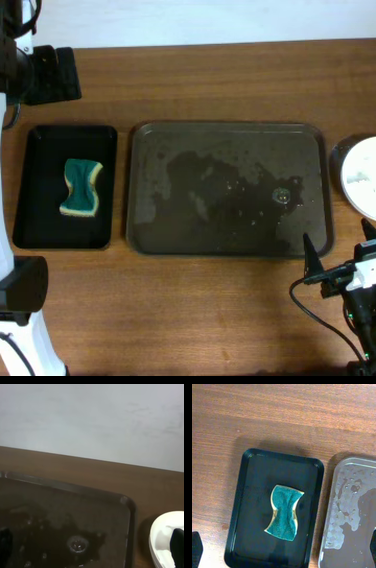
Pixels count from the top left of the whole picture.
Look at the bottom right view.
Relative to my fingertips, how far to the side is the small black tray seen at (251, 490), in cm?
9.1 centimeters left

By how much should the gripper move forward to bring its tips level with the small black tray seen at (251, 490), in cm?
29.7 centimeters

What distance is the green sponge seen at (285, 512) from the robot's fingertips, in cm?
29.9 centimeters

